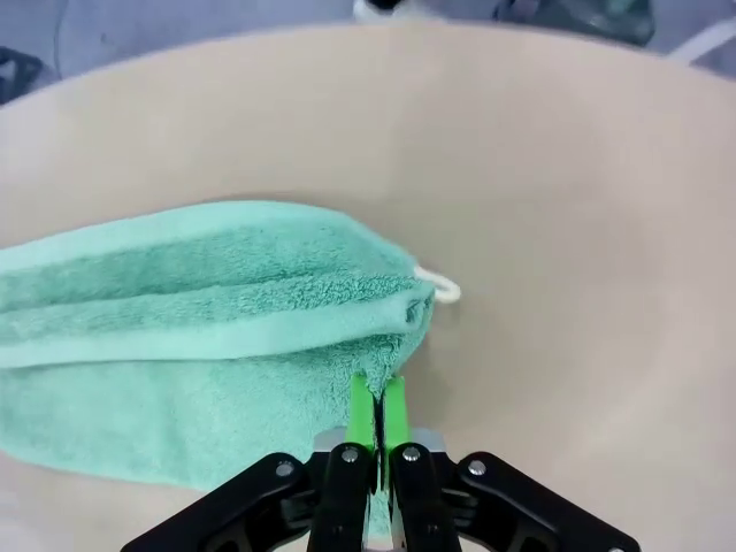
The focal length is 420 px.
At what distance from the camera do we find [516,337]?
0.235 metres

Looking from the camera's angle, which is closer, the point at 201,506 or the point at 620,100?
the point at 201,506

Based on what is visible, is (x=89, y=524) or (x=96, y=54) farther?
(x=96, y=54)

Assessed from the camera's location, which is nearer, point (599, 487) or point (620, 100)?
point (620, 100)

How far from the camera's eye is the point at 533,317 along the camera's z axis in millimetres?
234

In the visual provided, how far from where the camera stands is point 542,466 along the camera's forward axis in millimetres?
242

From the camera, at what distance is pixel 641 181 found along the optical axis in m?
0.225

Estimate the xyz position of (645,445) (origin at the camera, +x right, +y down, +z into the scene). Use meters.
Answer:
(0.201, 0.117, 0.240)

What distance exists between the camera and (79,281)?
0.701 ft

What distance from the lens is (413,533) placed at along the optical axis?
77 millimetres

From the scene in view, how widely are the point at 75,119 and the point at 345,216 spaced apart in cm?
21.1

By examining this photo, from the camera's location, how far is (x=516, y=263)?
23.1 cm

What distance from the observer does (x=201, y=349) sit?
20.8cm

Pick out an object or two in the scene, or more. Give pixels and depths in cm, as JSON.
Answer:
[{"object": "towel", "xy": [206, 311], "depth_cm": 21.0}]

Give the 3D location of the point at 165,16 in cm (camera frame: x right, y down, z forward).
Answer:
(-67.8, -88.7, 106.2)

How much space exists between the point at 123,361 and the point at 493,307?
22.1 centimetres

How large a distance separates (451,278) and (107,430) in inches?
9.24

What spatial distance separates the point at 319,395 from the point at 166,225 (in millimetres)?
132
